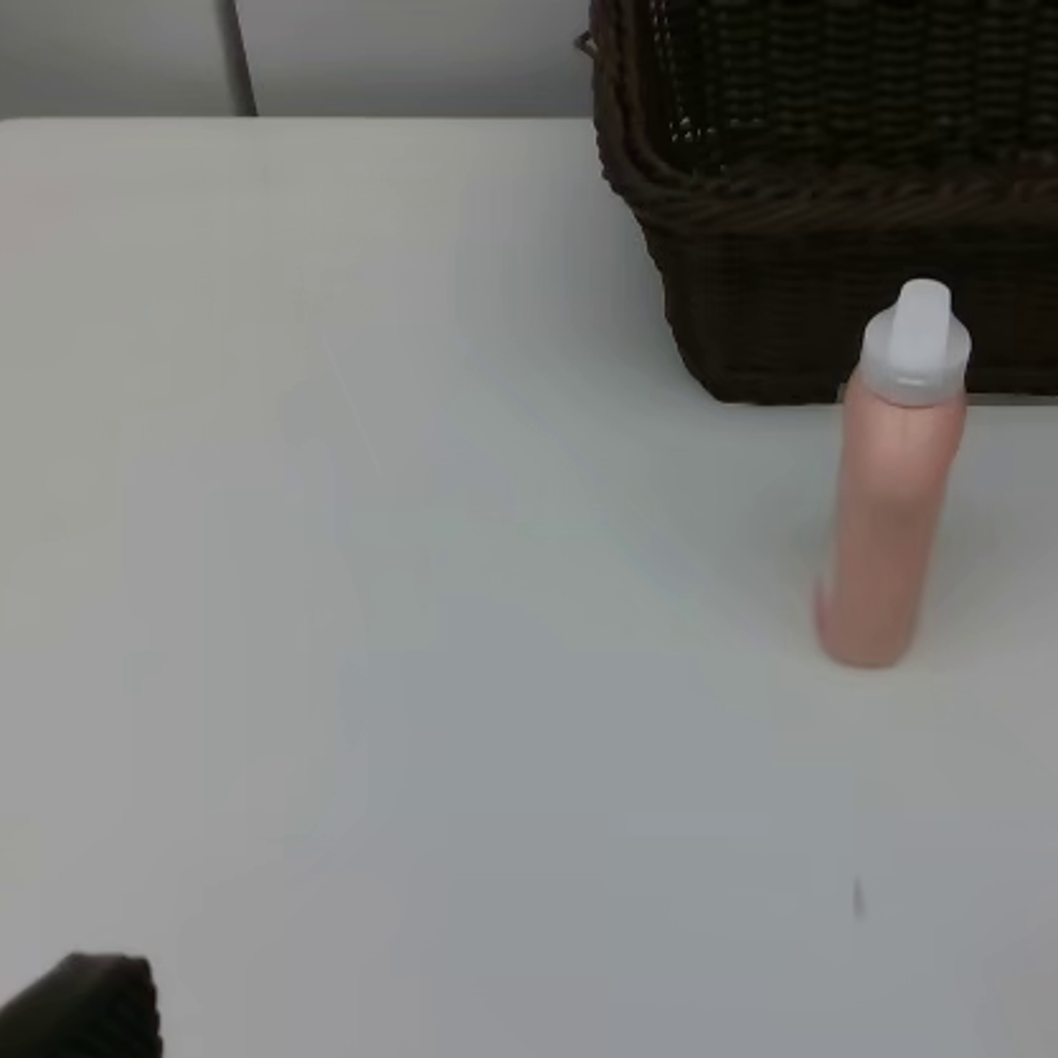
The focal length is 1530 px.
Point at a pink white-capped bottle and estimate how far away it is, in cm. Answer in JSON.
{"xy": [894, 485], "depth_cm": 40.8}
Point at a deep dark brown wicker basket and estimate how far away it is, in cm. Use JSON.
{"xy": [1016, 282], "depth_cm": 49.0}
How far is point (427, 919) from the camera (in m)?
0.410
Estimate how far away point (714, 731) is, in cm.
45.1
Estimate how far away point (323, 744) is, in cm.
44.7
